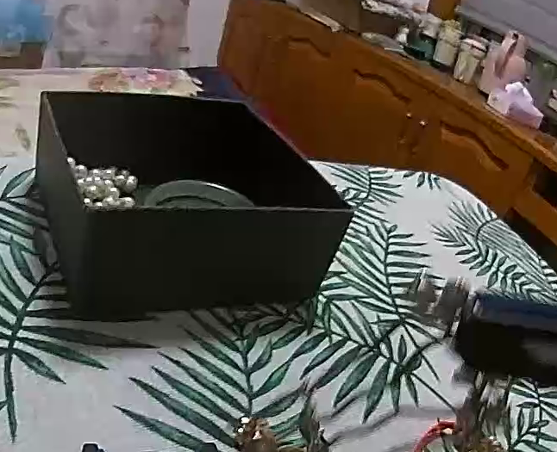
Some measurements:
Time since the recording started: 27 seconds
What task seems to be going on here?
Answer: Sorting small items into a box
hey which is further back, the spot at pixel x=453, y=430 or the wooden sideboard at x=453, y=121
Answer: the wooden sideboard at x=453, y=121
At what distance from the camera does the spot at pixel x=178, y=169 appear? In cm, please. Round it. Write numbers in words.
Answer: thirty-three centimetres
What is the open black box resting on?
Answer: A leaf-patterned tablecloth
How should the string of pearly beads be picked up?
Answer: Grip it gently and lift it slowly so the strand doesn't snag or break.
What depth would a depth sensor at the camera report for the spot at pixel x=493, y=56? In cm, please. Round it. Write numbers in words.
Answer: one hundred sixty centimetres
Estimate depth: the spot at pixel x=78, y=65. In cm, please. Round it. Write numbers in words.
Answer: one hundred ninety-nine centimetres
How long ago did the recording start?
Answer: The recording started 27 seconds ago.
